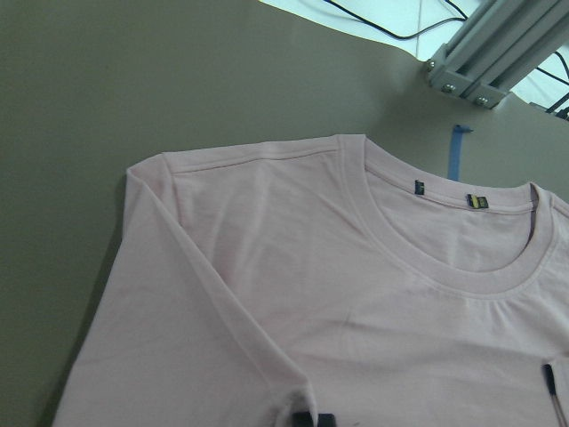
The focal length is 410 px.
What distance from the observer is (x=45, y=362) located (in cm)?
21.6

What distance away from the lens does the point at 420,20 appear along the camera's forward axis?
564 mm

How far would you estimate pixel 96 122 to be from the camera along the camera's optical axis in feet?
0.899

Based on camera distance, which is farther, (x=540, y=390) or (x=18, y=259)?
(x=540, y=390)

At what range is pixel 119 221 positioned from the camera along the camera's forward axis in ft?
0.834

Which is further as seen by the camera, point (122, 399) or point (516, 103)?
point (516, 103)

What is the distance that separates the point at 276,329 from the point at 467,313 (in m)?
0.140

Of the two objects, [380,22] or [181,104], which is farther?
[380,22]

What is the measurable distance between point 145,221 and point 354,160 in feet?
0.521

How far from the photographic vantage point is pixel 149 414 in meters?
0.215

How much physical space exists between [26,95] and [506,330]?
1.198 feet

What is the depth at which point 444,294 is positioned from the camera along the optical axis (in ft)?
0.963

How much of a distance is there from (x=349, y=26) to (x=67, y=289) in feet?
1.487

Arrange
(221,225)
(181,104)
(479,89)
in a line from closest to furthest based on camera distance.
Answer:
(221,225) → (181,104) → (479,89)

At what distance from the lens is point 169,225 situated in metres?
0.255

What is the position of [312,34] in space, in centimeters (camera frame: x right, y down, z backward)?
(2.4, -15.6, -35.5)

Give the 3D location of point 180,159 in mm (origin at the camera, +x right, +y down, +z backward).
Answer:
(-70, -38, -279)

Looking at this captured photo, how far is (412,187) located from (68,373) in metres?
0.260

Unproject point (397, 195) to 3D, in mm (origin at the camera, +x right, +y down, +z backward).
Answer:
(86, -16, -315)

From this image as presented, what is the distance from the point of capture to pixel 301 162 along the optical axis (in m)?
0.304

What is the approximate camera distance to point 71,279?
0.235 m

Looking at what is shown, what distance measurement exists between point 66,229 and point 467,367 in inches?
10.65

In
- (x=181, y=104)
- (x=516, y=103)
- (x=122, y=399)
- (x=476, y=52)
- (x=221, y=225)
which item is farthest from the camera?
(x=516, y=103)
